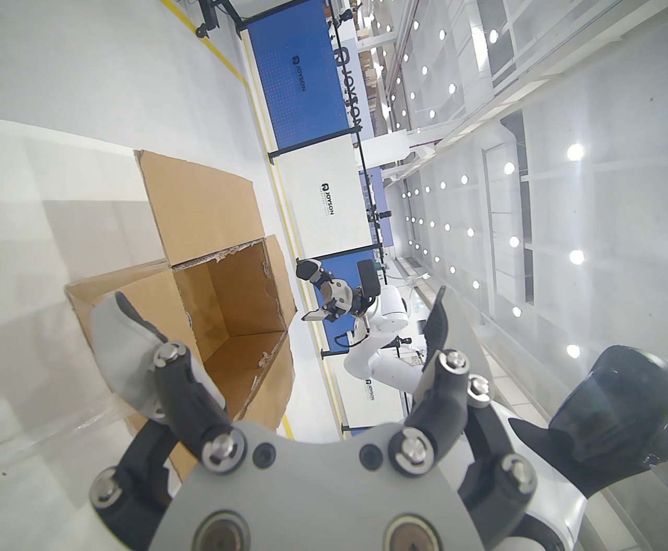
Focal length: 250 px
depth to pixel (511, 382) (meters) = 5.1
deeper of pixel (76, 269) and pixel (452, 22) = pixel (452, 22)
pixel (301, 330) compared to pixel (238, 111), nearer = pixel (238, 111)
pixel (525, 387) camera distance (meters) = 4.9
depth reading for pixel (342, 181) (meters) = 3.0
